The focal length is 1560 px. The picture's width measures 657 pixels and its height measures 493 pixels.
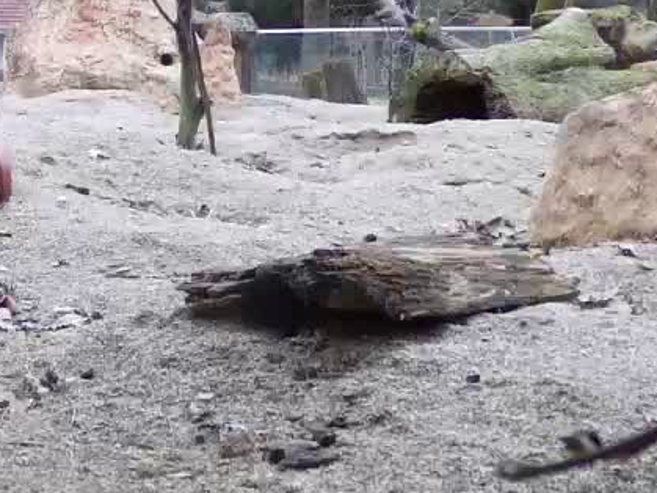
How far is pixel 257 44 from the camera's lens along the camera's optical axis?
12497mm

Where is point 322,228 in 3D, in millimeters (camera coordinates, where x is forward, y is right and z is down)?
(5320, -25, -61)

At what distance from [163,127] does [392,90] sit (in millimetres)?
2451

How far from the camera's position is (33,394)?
302cm

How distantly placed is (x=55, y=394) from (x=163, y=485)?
0.73 m

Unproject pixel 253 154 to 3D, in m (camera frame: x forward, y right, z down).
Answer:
(7.74, -0.38, -0.46)

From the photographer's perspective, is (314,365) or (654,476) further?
(314,365)

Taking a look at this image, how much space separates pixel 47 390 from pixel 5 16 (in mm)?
14157

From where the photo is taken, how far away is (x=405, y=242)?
355 centimetres

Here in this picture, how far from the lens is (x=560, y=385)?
2.83m

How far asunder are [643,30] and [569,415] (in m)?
7.96

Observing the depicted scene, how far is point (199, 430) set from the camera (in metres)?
2.72

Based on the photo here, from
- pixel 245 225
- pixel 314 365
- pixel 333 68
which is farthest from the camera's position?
pixel 333 68

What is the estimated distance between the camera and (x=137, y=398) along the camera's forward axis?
2.95 m

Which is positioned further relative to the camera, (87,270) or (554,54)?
(554,54)

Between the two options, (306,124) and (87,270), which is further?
(306,124)

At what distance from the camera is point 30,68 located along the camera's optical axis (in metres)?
10.6

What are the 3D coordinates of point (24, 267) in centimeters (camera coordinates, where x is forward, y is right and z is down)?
(431, -85, 6)

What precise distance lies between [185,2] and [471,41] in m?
4.33

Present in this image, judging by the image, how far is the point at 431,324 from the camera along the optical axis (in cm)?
319

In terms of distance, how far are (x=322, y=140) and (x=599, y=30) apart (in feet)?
9.48

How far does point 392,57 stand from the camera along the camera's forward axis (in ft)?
39.1

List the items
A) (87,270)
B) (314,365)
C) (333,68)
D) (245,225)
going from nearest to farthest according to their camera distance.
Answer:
(314,365) → (87,270) → (245,225) → (333,68)
